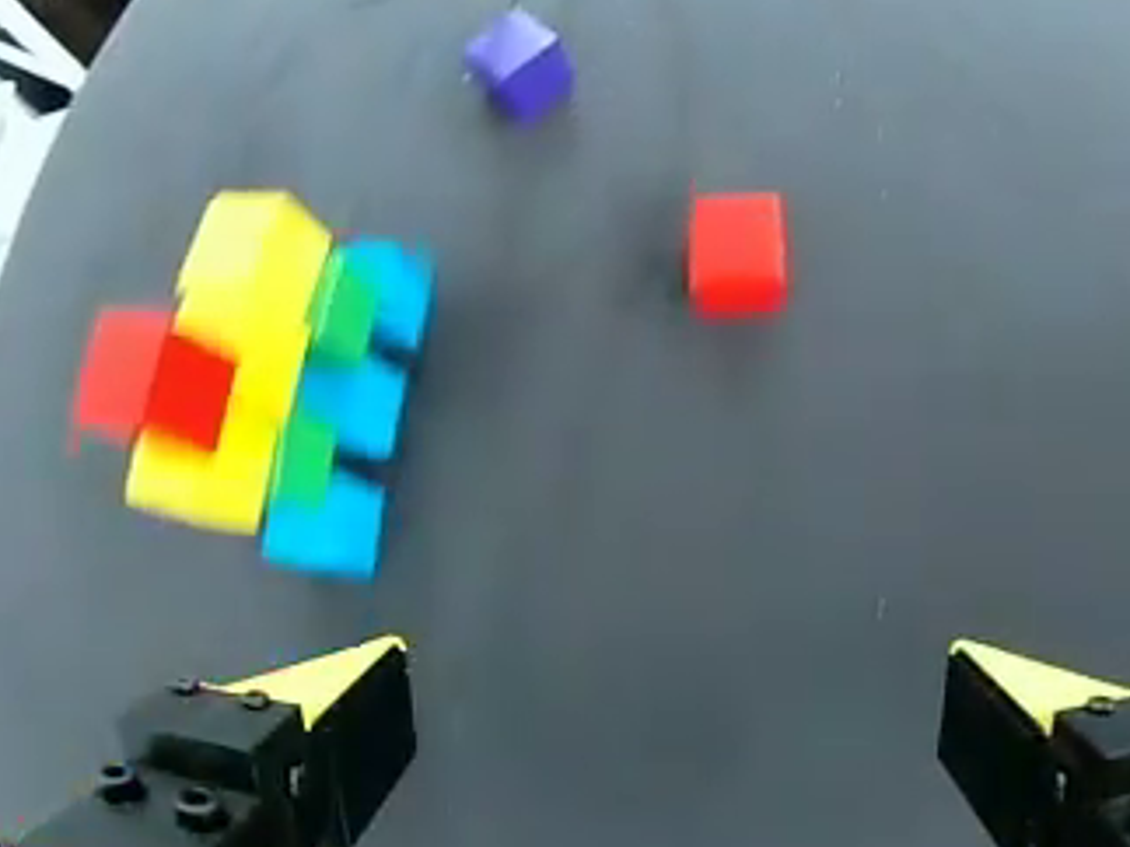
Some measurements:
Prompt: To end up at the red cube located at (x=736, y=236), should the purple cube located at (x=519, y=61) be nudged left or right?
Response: Right

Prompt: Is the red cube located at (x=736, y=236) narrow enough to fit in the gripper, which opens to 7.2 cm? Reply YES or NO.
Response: YES

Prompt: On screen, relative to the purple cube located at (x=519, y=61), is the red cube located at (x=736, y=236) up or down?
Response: Down

